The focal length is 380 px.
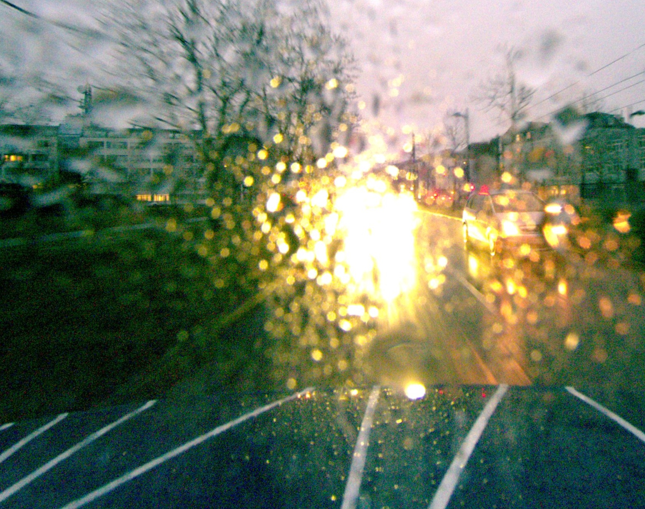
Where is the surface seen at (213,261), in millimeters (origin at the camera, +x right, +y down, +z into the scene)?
(-2532, 126, 9718)

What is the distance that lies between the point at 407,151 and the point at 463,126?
21407mm

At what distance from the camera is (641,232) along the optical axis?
37.4ft

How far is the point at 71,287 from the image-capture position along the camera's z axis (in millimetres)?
7669

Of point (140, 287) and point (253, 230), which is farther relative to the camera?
point (253, 230)

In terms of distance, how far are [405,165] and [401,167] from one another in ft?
29.4

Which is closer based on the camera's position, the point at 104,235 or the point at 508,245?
the point at 508,245

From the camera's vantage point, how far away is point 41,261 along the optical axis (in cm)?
1089

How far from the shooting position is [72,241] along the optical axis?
1503cm

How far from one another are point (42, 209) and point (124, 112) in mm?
32619

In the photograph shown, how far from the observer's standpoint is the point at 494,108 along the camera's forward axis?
48.7 ft

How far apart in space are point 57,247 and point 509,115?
57.3ft

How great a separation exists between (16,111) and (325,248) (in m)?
35.5

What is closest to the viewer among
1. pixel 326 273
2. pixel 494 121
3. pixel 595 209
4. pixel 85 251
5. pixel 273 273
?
pixel 273 273

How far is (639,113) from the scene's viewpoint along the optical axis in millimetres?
18756

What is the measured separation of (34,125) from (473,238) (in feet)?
139

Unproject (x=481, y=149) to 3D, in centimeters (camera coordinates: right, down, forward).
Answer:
(2001, -1289, 4332)

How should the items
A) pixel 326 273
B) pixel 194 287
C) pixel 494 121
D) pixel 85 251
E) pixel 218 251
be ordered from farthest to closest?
1. pixel 494 121
2. pixel 85 251
3. pixel 218 251
4. pixel 326 273
5. pixel 194 287

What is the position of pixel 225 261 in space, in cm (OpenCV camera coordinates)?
(-222, 11, 958)

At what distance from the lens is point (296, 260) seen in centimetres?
952

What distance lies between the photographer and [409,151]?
1735 inches

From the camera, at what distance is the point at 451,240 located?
1238 cm

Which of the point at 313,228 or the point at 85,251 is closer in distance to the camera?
the point at 85,251
